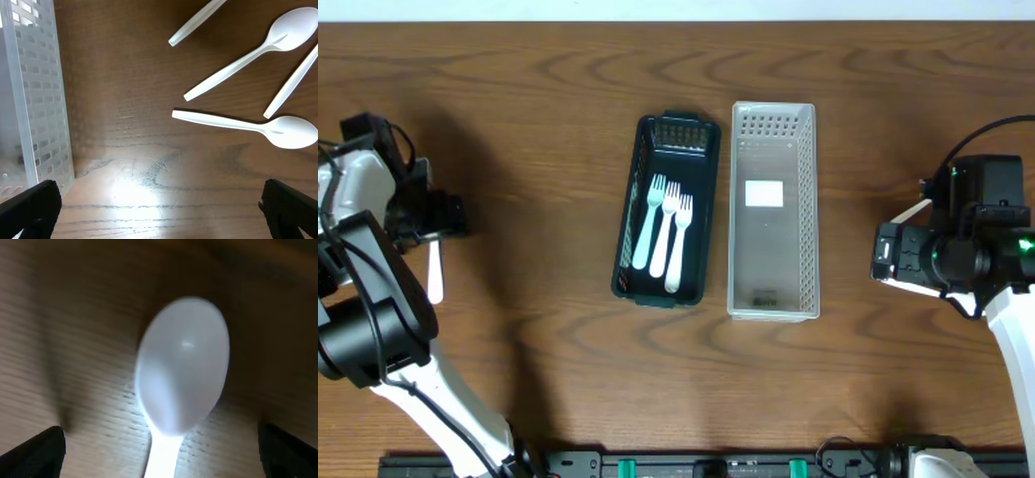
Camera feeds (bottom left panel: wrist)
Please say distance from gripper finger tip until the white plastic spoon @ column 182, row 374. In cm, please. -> about 3.0 cm
